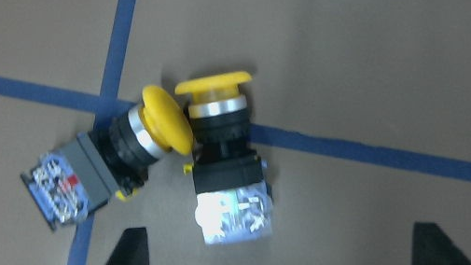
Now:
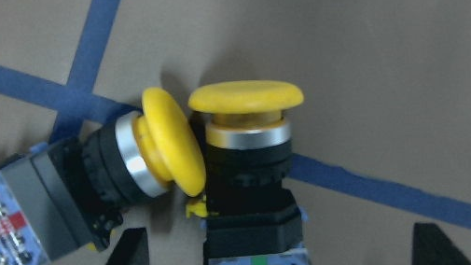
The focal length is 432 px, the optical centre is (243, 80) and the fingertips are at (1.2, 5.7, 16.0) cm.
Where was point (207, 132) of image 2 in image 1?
[189, 109]
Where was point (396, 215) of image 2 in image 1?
[343, 163]
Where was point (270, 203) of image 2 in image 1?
[235, 153]
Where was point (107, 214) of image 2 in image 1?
[131, 175]
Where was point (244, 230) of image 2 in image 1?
[218, 172]
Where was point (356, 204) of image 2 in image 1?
[311, 158]
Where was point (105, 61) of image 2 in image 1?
[124, 75]
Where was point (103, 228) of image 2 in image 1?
[128, 185]
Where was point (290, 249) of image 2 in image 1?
[253, 183]
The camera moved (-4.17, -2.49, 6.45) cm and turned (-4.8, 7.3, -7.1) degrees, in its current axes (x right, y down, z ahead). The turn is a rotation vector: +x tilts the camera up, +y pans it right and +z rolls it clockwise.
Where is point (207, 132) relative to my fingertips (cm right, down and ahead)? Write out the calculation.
Match in image 1: (189, 109)
Lens distortion: small
With the camera's turn undone = (189, 109) rotated by (4.8, -7.3, 7.1) degrees = (131, 63)
Disparity in x = 131 − 207 = -76 px
Pixels from centre = 131 − 243 = -112 px
Depth = (focal length × move right − pixels from centre × move ahead) ÷ disparity = (432 × (-4.17) − (-112) × 6.45) ÷ (-76) = (-1801.44 − (-722.4)) ÷ (-76) = -1079.04 ÷ (-76) = 14.2 cm
Right of the camera = (x − centre x) × depth ÷ focal length = (207 − 243) × 14.2 ÷ 432 = -1.2 cm
Down from the camera = (y − centre y) × depth ÷ focal length = (132 − 80) × 14.2 ÷ 432 = 1.7 cm
From the fingertips = (right, down, depth) − fingertips = (-1.2, 1.7, 14.2) − (1.2, 5.7, 16.0) = (-2.4, -4.0, -1.8) cm
If I closed now, would that point be between the fingertips? no
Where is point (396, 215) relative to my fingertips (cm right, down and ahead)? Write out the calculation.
Match in image 1: (343, 163)
Lens distortion: small
With the camera's turn undone = (343, 163) rotated by (4.8, -7.3, 7.1) degrees = (277, 133)
Disparity in x = 277 − 396 = -119 px
Pixels from centre = 277 − 243 = 34 px
Depth = (focal length × move right − pixels from centre × move ahead) ÷ disparity = (432 × (-4.17) − 34 × 6.45) ÷ (-119) = (-1801.44 − 219.3) ÷ (-119) = -2020.74 ÷ (-119) = 17.0 cm
Right of the camera = (x − centre x) × depth ÷ focal length = (396 − 243) × 17.0 ÷ 432 = 6.0 cm
Down from the camera = (y − centre y) × depth ÷ focal length = (215 − 80) × 17.0 ÷ 432 = 5.3 cm
From the fingertips = (right, down, depth) − fingertips = (6.0, 5.3, 17.0) − (1.2, 5.7, 16.0) = (4.8, -0.4, 1.0) cm
If I closed now, would that point be between the fingertips? maybe
